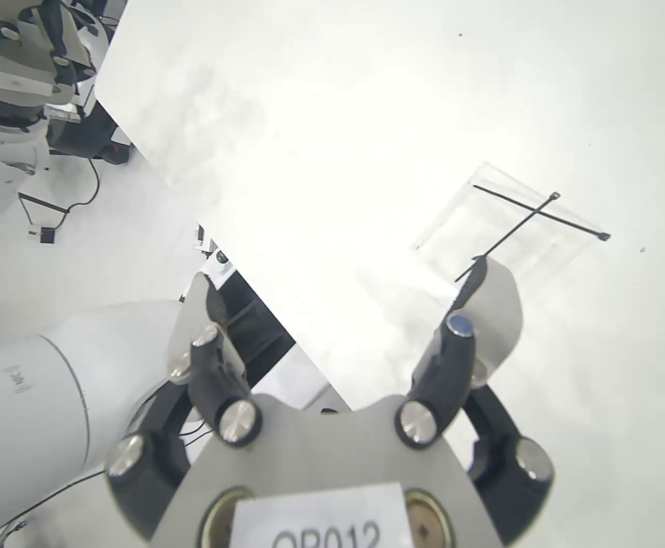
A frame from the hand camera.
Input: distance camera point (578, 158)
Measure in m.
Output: Maybe 0.197 metres.
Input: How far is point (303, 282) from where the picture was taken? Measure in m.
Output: Roughly 0.296 metres from the viewpoint.
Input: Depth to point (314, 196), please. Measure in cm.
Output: I'd estimate 29.4 centimetres.
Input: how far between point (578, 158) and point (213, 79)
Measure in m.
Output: About 0.465 metres.
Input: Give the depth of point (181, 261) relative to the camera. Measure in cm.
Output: Roughly 119.8 centimetres.
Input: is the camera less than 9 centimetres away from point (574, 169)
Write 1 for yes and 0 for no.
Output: 0
